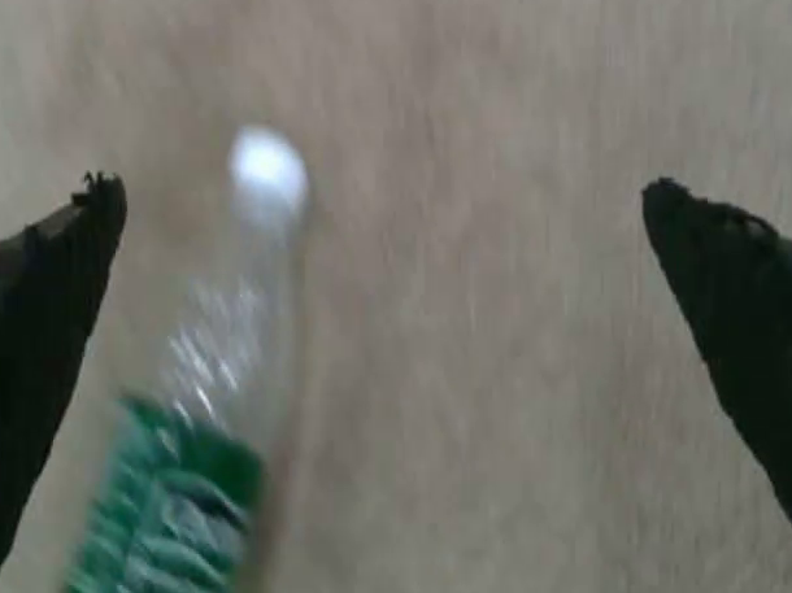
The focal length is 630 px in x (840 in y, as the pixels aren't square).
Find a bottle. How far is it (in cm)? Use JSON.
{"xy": [162, 549], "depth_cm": 21.9}
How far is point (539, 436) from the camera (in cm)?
27.7
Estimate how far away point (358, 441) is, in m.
0.284
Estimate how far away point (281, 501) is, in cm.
28.2
